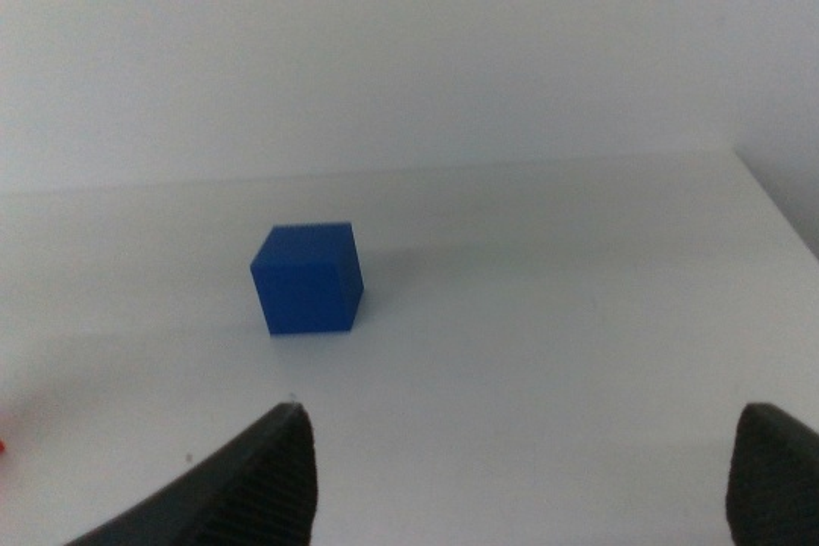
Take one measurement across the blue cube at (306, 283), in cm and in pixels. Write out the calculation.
Physical size ≈ 6.9 cm
Edge pixels: (304, 224), (309, 332)
Apparent size = √((309 - 304)² + (332 - 224)²) = 108 px
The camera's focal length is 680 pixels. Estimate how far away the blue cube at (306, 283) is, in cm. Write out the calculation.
Depth = focal length × physical size / apparent size = 680 × 6.9 / 108 = 43.4 cm
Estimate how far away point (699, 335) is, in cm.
40.1
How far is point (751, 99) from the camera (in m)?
0.600
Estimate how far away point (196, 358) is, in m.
0.415
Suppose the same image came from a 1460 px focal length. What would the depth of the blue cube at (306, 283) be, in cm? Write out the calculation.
Depth = focal length × physical size / apparent size = 1460 × 6.9 / 108 = 93.3 cm
